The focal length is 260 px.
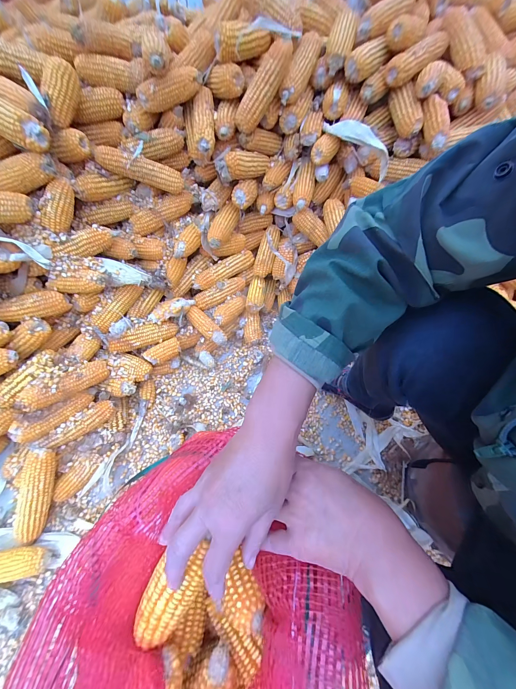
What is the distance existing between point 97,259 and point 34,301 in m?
0.137

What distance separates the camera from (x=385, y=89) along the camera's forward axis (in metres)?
0.504

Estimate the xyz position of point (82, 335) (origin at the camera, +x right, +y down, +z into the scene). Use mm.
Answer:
(-358, -17, 532)

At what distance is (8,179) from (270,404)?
1.844 feet

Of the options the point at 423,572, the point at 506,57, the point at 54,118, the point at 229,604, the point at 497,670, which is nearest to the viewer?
the point at 497,670

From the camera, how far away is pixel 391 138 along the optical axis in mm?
562

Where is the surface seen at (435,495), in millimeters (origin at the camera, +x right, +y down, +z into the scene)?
(312, 266, 454)

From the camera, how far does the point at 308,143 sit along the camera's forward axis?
0.558m

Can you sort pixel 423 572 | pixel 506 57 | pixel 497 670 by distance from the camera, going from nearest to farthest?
pixel 497 670
pixel 423 572
pixel 506 57

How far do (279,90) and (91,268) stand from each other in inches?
18.90

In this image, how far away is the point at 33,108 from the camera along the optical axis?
39.8 cm

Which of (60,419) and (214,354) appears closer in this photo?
(60,419)

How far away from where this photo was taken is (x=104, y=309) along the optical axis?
54.7 centimetres

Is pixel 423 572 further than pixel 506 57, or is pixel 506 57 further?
pixel 506 57

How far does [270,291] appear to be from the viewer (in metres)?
0.737

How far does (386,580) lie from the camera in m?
0.178

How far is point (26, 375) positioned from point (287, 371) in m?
0.496

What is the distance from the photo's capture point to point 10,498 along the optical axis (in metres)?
0.516

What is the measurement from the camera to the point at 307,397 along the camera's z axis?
0.769 ft

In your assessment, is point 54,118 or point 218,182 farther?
point 218,182

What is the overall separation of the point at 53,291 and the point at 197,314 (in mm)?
284

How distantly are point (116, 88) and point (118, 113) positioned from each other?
3.6 cm

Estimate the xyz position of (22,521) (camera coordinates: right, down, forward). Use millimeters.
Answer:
(-420, 318, 463)
